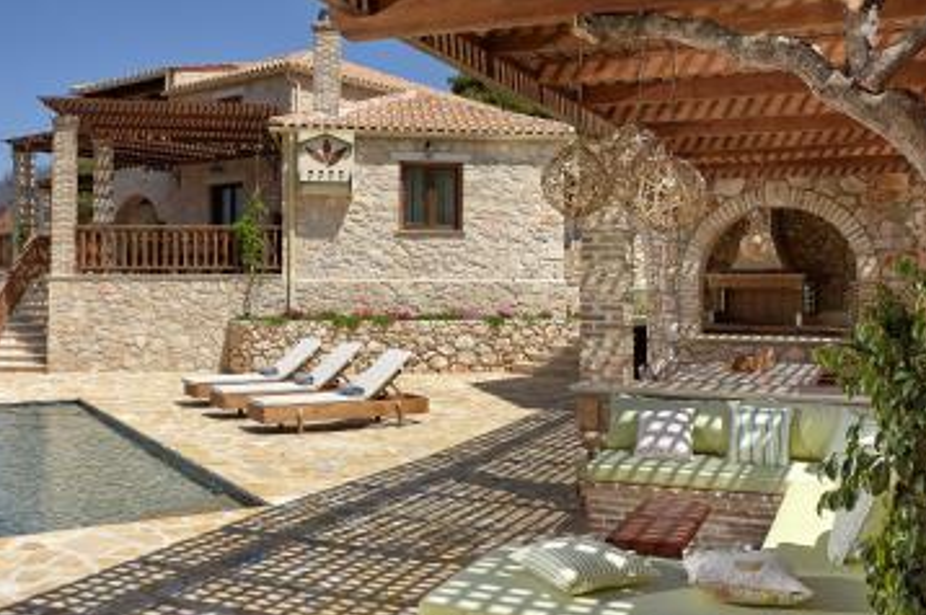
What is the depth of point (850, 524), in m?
4.70
